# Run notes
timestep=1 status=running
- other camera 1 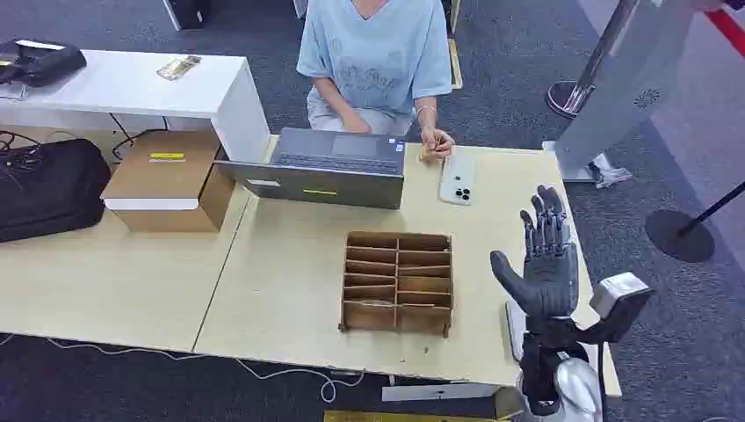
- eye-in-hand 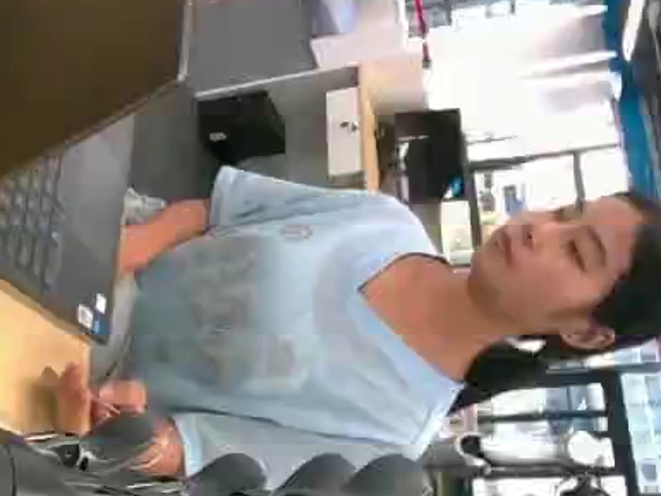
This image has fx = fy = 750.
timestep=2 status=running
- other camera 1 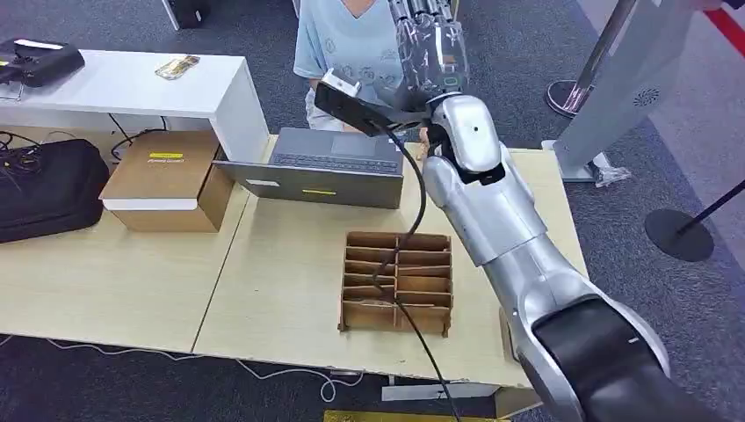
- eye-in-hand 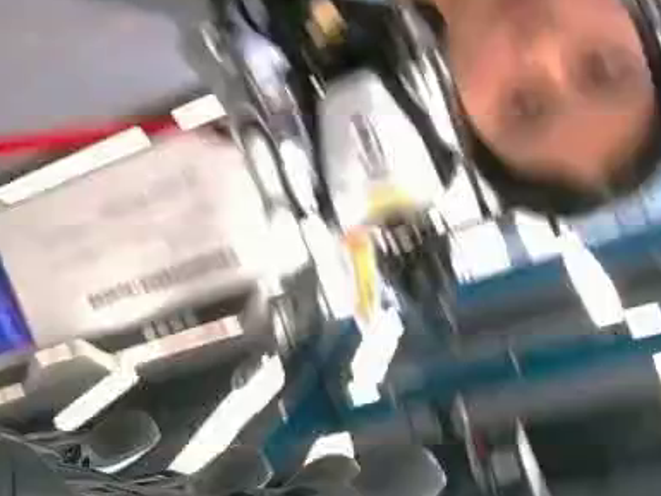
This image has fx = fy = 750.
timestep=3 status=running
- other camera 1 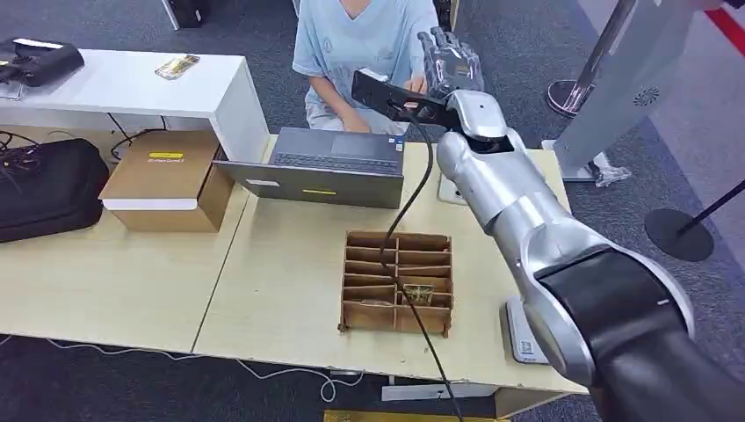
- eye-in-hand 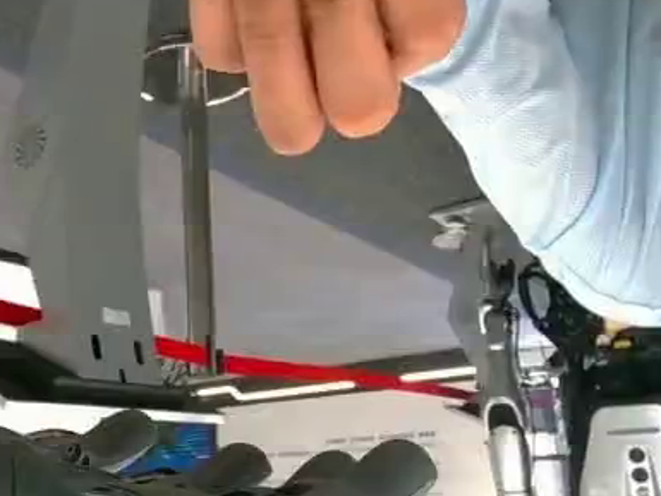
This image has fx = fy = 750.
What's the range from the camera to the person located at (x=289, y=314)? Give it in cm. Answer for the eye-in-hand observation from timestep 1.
91.5
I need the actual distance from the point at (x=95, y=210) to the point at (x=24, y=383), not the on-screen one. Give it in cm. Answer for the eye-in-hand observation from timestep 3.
39.1
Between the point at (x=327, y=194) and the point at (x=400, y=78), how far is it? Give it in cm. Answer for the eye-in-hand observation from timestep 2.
35.1
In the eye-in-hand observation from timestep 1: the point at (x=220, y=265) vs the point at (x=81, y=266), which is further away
point at (x=220, y=265)
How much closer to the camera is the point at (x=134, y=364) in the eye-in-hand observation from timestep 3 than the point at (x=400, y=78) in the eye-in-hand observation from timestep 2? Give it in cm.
60.7
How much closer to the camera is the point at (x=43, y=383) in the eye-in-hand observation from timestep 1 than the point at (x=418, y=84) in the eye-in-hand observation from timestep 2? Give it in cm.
139.7
